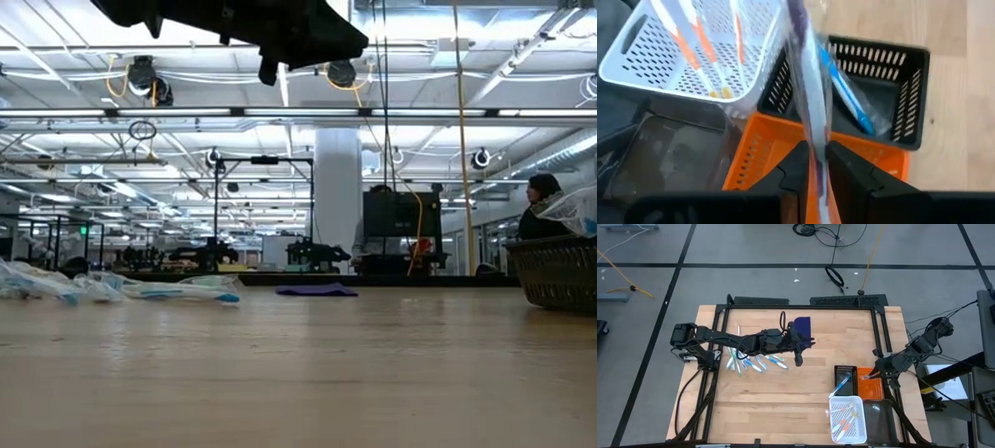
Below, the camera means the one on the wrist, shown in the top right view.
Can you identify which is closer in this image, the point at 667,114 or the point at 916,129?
the point at 916,129

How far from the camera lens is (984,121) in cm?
22.1

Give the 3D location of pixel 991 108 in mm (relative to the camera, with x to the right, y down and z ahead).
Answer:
(218, -4, 224)

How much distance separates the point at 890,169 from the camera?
18.6 cm

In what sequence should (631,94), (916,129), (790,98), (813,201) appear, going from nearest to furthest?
(916,129) → (813,201) → (790,98) → (631,94)

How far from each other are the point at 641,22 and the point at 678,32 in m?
0.049

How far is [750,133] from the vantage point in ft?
0.679

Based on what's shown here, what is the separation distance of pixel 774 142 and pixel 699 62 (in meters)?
0.152

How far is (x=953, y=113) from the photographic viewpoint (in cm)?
23.0

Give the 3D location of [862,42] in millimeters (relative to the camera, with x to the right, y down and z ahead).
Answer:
(72, -75, 221)

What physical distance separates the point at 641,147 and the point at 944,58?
1.390 feet

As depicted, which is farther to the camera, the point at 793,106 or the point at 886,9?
the point at 886,9

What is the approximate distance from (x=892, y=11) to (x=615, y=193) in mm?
457

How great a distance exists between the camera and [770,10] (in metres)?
0.258

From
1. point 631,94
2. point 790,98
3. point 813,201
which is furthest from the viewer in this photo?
point 631,94

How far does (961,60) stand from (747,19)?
11.06 inches

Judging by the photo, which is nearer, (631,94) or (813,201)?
(813,201)

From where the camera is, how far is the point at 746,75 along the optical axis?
0.297 m

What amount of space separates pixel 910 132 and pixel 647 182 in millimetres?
319

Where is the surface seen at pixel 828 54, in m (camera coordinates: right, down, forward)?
(0.038, -0.067, 0.237)

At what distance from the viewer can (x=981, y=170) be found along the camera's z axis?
20.5 cm

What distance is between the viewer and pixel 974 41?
25.6cm

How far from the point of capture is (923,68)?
20.1cm
